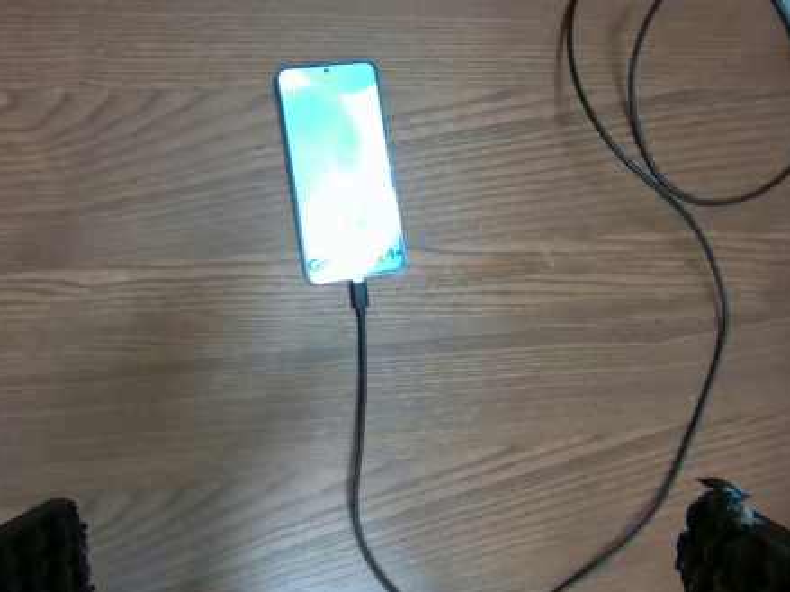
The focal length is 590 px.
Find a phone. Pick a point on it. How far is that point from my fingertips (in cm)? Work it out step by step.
Where the fingertips would meet: at (362, 532), depth ≈ 9.5 cm
Phone: at (353, 245), depth ≈ 43.5 cm
Forward = object depth - fingertip depth = 43.5 - 9.5 = 34.0 cm
Right of the fingertips ≈ -1.0 cm
Down from the fingertips ≈ -9.3 cm
Straight-line distance = √(forward² + right² + down²) = √(34.0² + (-1.0)² + (-9.3)²) = 35.3 cm
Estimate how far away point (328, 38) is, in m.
0.435
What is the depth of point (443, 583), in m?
0.466
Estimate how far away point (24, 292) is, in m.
0.401
